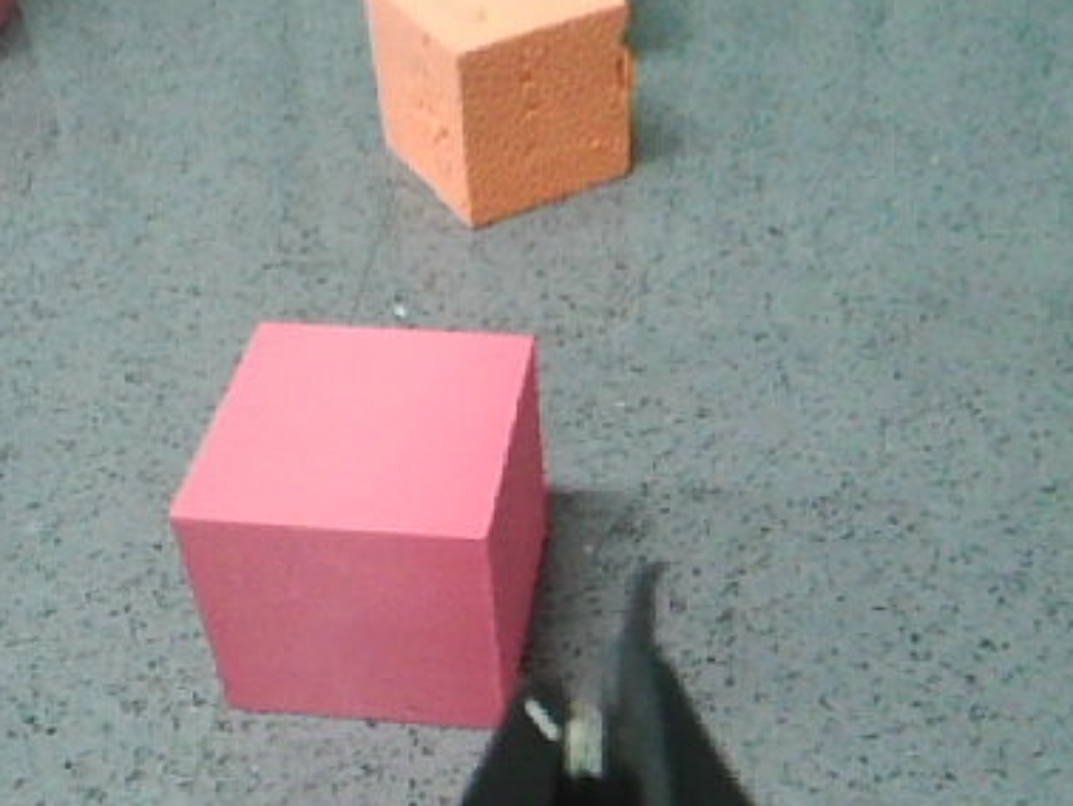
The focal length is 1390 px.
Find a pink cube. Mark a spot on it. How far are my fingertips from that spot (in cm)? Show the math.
Where the fingertips would meet: pixel (605, 779), depth ≈ 11.7 cm
Pink cube: pixel (361, 500), depth ≈ 26.6 cm
Forward = object depth − fingertip depth = 26.6 − 11.7 = 14.9 cm
Right of the fingertips ≈ -4.3 cm
Down from the fingertips ≈ -1.2 cm
Total distance = √(forward² + right² + down²) = √(14.9² + (-4.3)² + (-1.2)²) = 15.6 cm
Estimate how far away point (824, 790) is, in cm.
28.3
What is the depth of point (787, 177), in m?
0.457
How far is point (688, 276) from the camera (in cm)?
41.7
